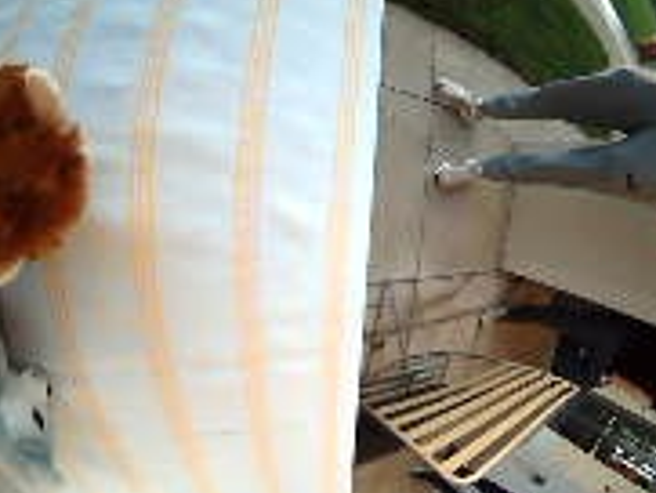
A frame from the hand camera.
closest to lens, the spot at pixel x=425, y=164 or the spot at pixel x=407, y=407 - the spot at pixel x=407, y=407
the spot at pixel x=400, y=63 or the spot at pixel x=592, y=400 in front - the spot at pixel x=400, y=63
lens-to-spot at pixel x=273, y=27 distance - 14.7 cm
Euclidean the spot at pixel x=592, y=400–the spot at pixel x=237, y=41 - 617.1 cm
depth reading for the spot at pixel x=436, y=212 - 117.0 cm
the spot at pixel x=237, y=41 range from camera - 14.2 cm
